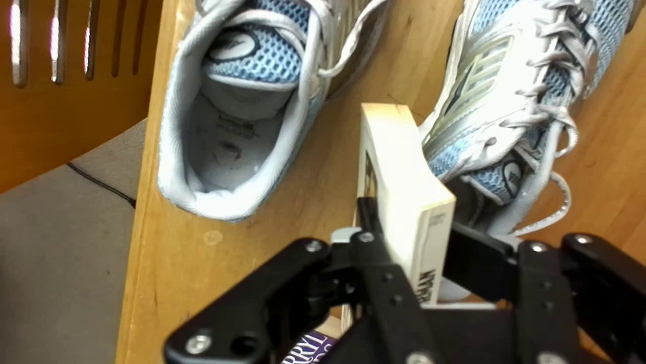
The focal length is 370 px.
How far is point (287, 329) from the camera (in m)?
0.109
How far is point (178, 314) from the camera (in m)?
0.352
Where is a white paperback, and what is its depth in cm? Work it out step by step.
Location: (398, 172)
Opposite edges: (378, 214), (440, 181)
Size in the image = √((440 - 378)² + (214 - 181)²) = 70 px
Real size ≈ 2.5 cm
Distance = focal length · real size / size in the image = 370 · 2.5 / 70 = 13.2 cm
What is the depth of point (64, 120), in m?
0.407
